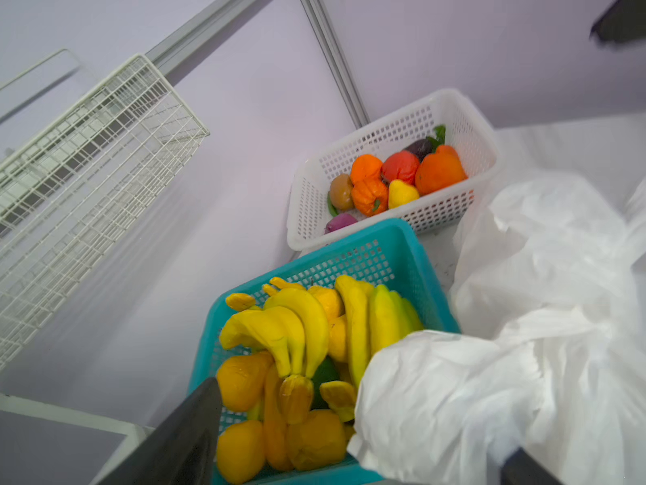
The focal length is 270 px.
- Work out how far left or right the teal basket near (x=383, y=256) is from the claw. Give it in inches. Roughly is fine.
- right 3 in
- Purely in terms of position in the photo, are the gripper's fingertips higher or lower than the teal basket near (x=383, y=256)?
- lower
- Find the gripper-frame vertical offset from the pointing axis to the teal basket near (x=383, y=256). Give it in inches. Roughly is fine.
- down 5 in
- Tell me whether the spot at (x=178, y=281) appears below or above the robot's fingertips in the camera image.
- above
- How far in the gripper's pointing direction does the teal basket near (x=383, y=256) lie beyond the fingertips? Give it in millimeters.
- 296 mm
